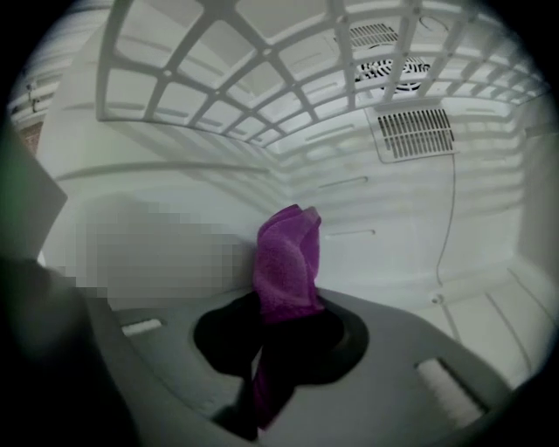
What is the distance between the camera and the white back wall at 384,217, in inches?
Roughly 4.8 in.
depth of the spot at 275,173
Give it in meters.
Estimated at 0.157 m.
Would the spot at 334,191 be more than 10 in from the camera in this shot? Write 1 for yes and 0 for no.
0
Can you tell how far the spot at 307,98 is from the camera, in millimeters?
Somewhere near 72 mm.
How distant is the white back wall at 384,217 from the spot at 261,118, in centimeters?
They're about 15.2 cm apart.
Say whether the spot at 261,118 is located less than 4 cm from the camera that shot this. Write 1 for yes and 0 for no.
0
